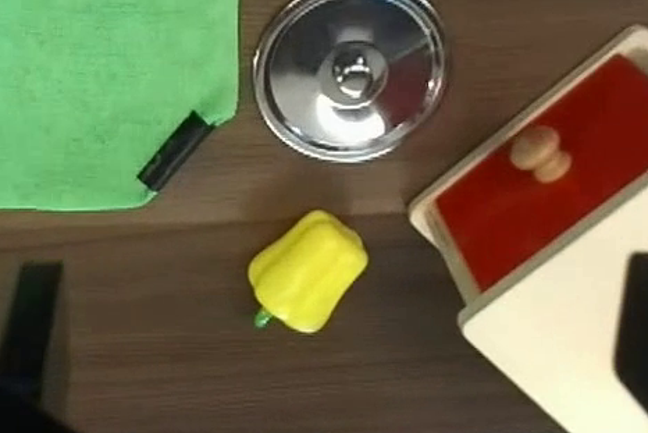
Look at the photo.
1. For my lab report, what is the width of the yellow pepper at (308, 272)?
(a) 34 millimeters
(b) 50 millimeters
b
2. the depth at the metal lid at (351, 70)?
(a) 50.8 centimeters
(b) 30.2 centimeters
a
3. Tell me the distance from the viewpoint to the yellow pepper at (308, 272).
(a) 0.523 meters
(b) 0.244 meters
a
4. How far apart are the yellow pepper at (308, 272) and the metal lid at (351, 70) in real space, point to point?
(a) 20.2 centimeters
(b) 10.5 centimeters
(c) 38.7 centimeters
b
